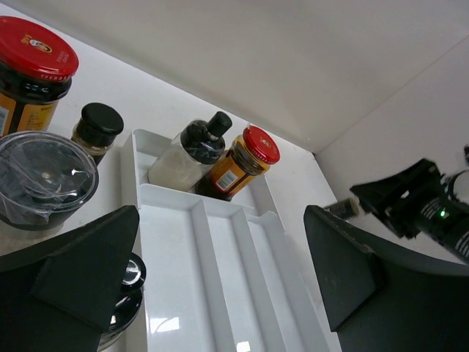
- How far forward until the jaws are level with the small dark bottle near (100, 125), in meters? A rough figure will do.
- 0.13 meters.
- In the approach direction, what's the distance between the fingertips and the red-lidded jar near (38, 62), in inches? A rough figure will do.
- 5 inches.
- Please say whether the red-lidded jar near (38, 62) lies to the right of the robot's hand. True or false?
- False.
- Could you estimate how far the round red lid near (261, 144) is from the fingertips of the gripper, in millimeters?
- 254 millimeters.
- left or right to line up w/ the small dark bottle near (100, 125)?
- Left.
